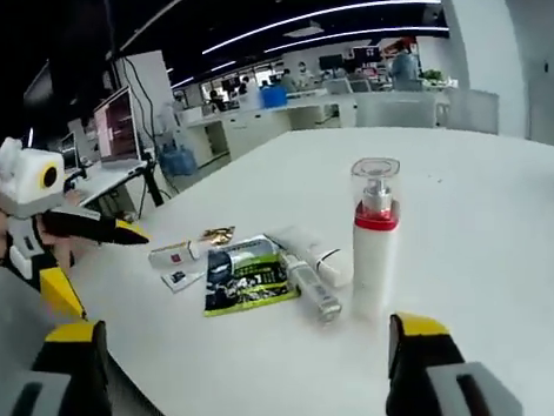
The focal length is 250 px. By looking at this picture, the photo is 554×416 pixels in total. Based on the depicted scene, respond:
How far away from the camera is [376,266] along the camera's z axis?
20.3 cm

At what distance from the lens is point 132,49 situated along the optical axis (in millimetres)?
3582

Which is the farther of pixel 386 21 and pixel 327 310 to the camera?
pixel 386 21

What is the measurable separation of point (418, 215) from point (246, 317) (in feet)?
1.085

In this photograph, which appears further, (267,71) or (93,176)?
(267,71)

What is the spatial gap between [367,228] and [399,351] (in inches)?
5.00

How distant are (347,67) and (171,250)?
5.236 m

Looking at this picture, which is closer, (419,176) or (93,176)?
(419,176)

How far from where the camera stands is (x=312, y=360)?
0.698 feet

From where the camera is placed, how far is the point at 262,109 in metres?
2.818

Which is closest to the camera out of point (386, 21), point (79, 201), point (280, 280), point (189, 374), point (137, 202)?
point (189, 374)

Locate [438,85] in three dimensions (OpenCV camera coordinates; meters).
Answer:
(3.220, -2.356, 3.629)

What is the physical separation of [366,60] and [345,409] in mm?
5250

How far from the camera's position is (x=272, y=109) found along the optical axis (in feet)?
8.694

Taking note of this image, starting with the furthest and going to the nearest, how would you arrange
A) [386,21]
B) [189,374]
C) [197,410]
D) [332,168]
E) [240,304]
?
[386,21] → [332,168] → [240,304] → [189,374] → [197,410]

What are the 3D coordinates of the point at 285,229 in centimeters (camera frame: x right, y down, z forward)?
(1.5, 3.8, 43.5)

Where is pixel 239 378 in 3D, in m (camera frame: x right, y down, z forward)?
(-0.033, 0.172, 0.203)

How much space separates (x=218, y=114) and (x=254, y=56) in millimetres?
2780

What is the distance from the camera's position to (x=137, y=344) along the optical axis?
249 mm

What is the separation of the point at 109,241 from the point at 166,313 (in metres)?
0.129

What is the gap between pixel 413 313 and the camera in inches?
9.09

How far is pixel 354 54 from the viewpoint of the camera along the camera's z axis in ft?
13.459

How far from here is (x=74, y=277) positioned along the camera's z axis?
0.406 m
